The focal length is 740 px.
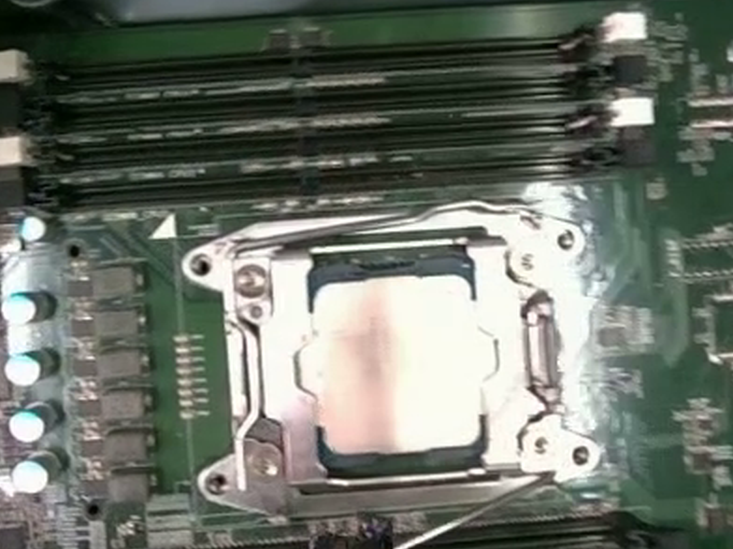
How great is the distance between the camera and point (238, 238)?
0.187m

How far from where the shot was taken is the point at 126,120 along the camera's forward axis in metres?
0.184

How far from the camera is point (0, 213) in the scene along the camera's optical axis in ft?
0.599

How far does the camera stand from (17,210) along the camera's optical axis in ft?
0.553

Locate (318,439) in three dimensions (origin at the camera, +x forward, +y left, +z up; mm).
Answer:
(185, 12, -41)

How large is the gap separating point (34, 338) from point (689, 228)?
0.174 metres

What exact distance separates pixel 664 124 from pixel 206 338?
0.134 meters

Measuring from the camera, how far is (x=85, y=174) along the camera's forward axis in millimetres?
184

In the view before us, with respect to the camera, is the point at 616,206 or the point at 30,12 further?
the point at 616,206

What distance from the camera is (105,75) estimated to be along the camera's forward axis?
18.3 centimetres

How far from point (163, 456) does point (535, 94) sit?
13.4 cm

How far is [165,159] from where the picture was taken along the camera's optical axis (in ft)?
0.611

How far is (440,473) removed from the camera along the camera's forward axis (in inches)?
7.49

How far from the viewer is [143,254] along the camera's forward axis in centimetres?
18.7

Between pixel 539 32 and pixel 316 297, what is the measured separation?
0.298 feet

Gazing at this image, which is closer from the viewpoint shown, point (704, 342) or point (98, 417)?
point (98, 417)

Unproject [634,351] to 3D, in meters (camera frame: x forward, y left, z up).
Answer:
(0.202, -0.070, -0.021)

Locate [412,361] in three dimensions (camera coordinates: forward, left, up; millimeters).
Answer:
(187, -11, -22)

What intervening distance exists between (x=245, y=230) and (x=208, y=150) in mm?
23
